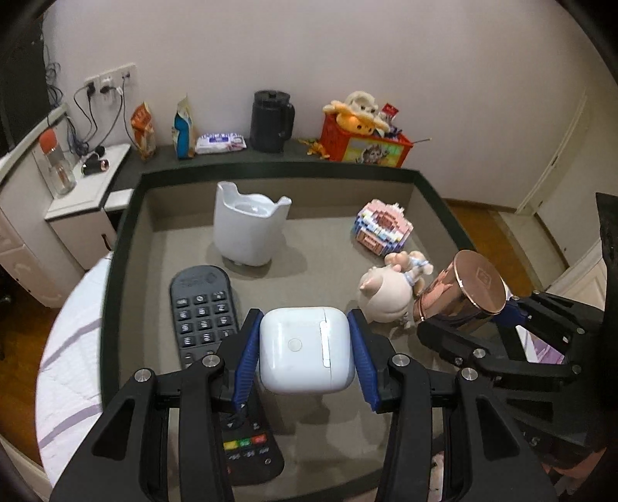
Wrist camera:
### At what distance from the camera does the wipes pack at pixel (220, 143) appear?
31.3 in

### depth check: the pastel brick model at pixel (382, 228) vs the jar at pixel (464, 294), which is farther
the pastel brick model

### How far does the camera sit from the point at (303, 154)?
34.8 in

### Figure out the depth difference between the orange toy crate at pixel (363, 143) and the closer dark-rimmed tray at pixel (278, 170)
23.4 in

